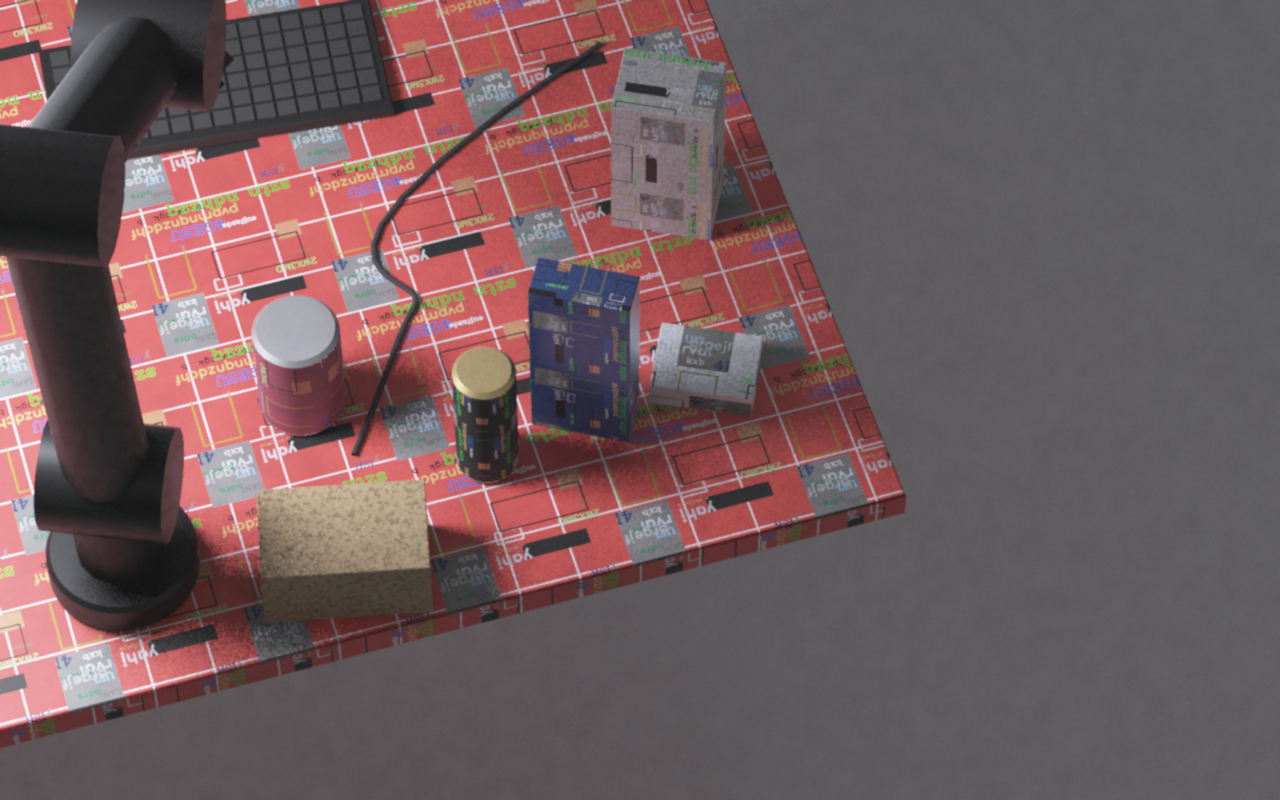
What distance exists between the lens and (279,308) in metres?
3.896

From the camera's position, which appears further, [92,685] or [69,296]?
[92,685]

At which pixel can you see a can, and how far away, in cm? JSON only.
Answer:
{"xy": [299, 365], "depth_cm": 386.8}

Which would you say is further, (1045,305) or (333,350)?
(1045,305)

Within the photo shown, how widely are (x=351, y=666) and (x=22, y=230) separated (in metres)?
1.642

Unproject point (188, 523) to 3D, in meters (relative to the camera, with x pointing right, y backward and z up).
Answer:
(-0.375, -3.866, -0.103)

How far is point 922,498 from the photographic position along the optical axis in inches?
198.43

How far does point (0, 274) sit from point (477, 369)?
0.482 metres

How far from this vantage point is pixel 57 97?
3.444 meters

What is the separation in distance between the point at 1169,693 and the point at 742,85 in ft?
3.018

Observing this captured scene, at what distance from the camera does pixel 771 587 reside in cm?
497.6

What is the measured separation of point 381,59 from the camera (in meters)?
4.167

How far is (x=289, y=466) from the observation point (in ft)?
12.925

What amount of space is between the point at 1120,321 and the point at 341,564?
159.0cm

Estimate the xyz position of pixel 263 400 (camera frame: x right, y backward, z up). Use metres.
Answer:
(-0.318, -3.937, 0.000)

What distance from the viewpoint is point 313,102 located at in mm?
4135

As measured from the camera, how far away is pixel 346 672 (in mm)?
4916
